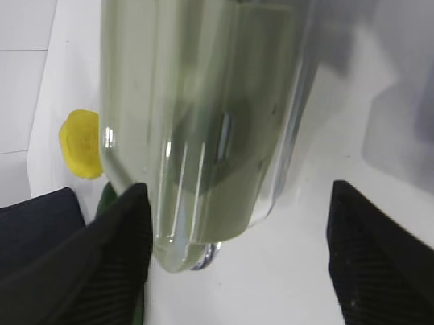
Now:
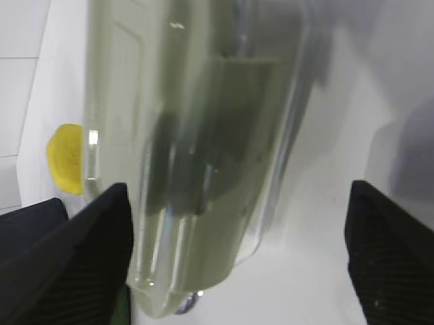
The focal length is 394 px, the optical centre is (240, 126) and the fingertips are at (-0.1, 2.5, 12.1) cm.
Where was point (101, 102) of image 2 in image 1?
[117, 71]
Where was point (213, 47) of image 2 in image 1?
out of view
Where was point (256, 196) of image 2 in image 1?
[271, 153]
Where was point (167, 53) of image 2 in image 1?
[183, 5]
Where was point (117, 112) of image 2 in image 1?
[134, 77]
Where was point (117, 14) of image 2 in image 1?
out of view
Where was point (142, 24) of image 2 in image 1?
out of view
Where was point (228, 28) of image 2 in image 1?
out of view
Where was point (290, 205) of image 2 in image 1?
[302, 166]
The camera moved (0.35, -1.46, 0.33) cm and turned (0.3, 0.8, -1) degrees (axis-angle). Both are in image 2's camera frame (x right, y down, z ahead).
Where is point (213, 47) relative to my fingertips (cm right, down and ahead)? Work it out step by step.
Same point in image 1: out of view, so can't triangulate
Depth by eye ≈ 10.5 cm
Right of the camera = (x − centre x) × depth ÷ focal length = (213 − 240) × 10.5 ÷ 394 = -0.7 cm
Down from the camera = (y − centre y) × depth ÷ focal length = (47 − 126) × 10.5 ÷ 394 = -2.1 cm
Offset = (right, down, depth) − fingertips = (-0.7, -2.1, 10.5) − (-0.1, 2.5, 12.1) = (-0.6, -4.6, -1.6) cm
Between the fingers? no
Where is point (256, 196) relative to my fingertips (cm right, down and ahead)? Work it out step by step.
Same point in image 1: (271, 153)
Lens distortion: small
With the camera's turn undone = (271, 153) rotated by (-0.3, -0.8, 1) degrees = (265, 156)
Parallax in y = 156 − 196 = -40 px
Pixels from centre = 156 − 126 = 30 px
Depth = (focal length × move down − pixels from centre × move ahead) ÷ parallax = (394 × (-1.46) − 30 × 0.33) ÷ (-40) = (-575.24 − 9.9) ÷ (-40) = -585.14 ÷ (-40) = 14.6 cm
Right of the camera = (x − centre x) × depth ÷ focal length = (256 − 240) × 14.6 ÷ 394 = 0.6 cm
Down from the camera = (y − centre y) × depth ÷ focal length = (196 − 126) × 14.6 ÷ 394 = 2.6 cm
Offset = (right, down, depth) − fingertips = (0.6, 2.6, 14.6) − (-0.1, 2.5, 12.1) = (0.7, 0.1, 2.5) cm
Between the fingers? no
